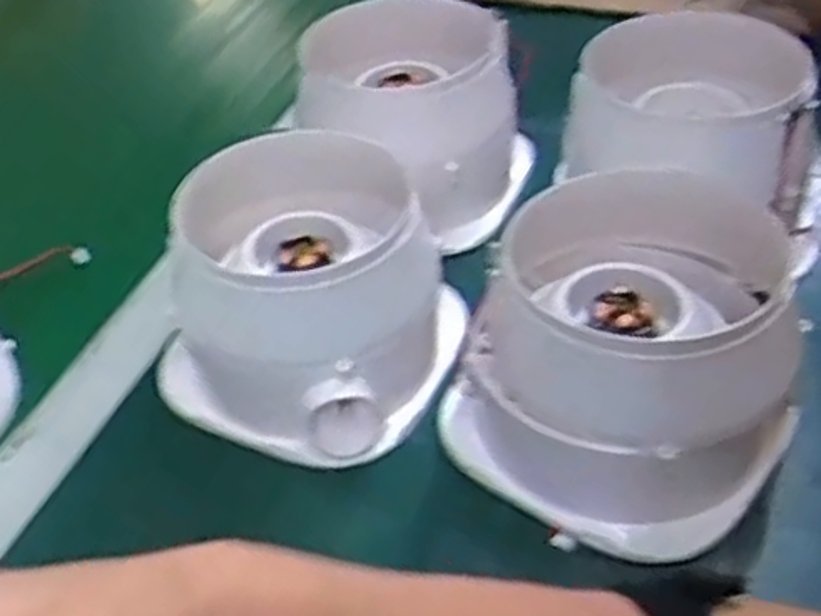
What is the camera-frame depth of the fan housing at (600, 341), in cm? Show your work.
Edge pixels: (620, 169), (622, 560)
Physical size across the line of sight ≈ 17.2 cm
Apparent size = √((622 - 620)² + (560 - 169)²) = 391 px
Focal length ≈ 1050 px
Distance from the camera = focal length × physical size / apparent size = 1050 × 17.2 / 391 = 46.2 cm
